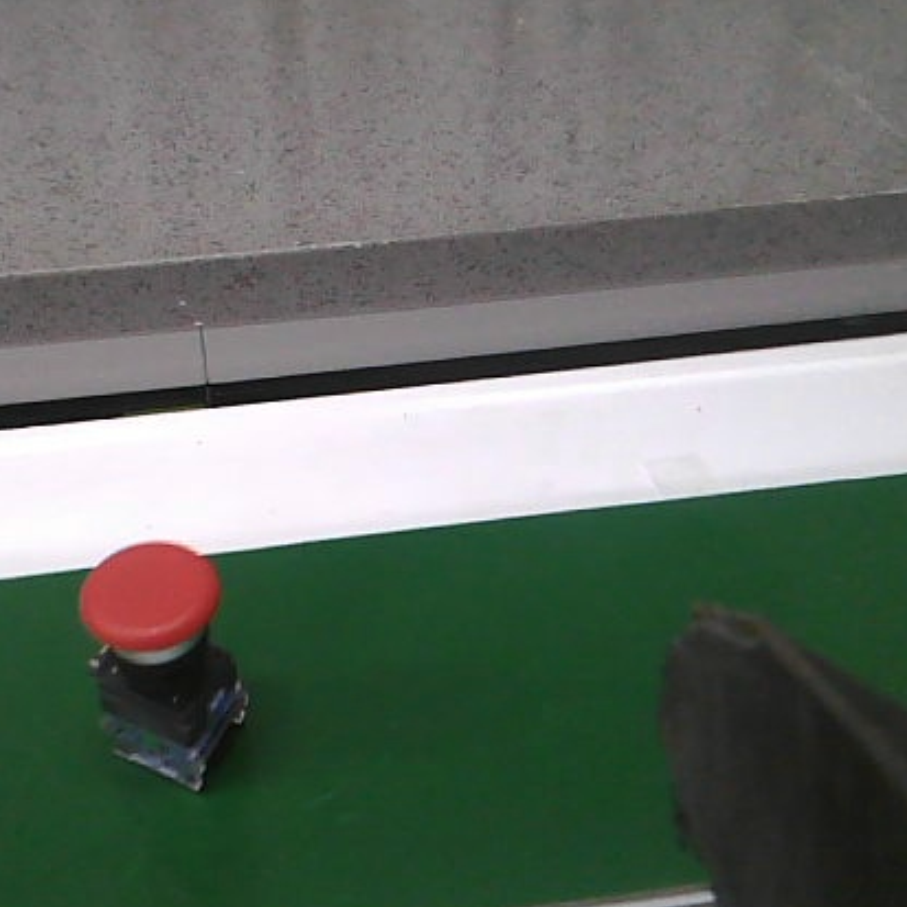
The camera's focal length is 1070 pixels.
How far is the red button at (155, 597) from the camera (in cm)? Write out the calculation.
True size ~ 3.6 cm
Endpoints: (80, 597), (218, 597)
Apparent size = 218 - 80 = 138 px
Distance from the camera = focal length * true size / apparent size = 1070 * 3.6 / 138 = 27.9 cm
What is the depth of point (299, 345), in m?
0.562
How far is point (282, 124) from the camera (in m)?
0.606
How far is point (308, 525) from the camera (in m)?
0.504
